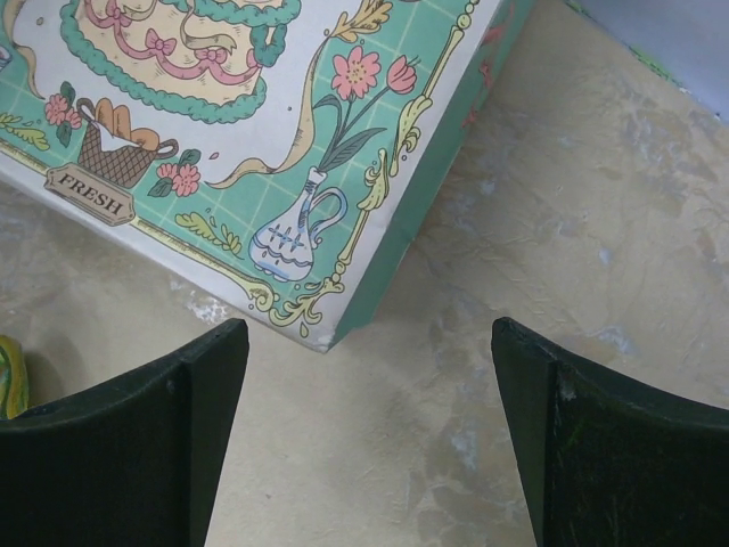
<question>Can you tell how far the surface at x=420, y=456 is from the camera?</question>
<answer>The distance between the lens and the surface at x=420, y=456 is 24.0 cm.</answer>
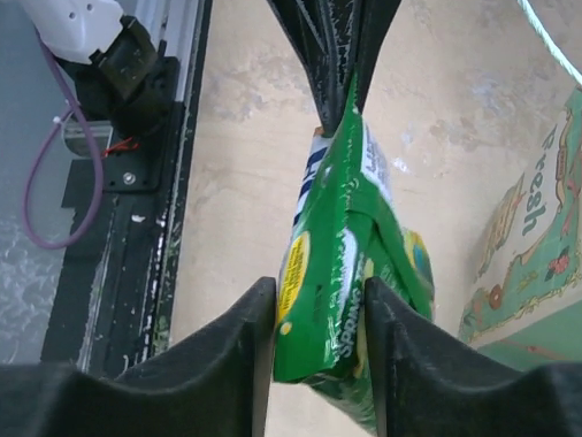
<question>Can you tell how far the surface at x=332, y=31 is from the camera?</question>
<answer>The distance between the lens and the surface at x=332, y=31 is 15.5 cm.</answer>
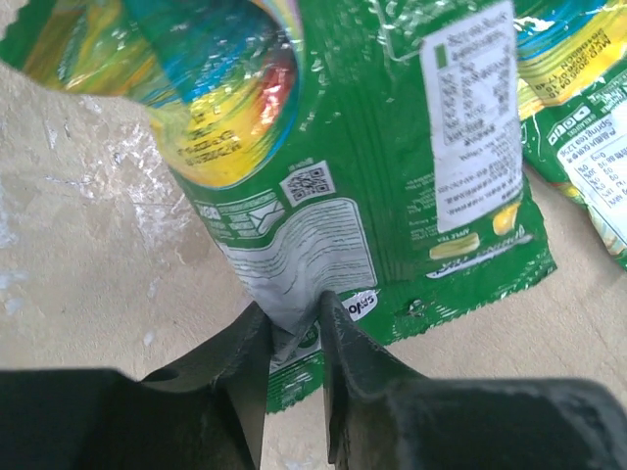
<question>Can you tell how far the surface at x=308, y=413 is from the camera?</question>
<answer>The distance between the lens and the surface at x=308, y=413 is 16.9 cm.</answer>
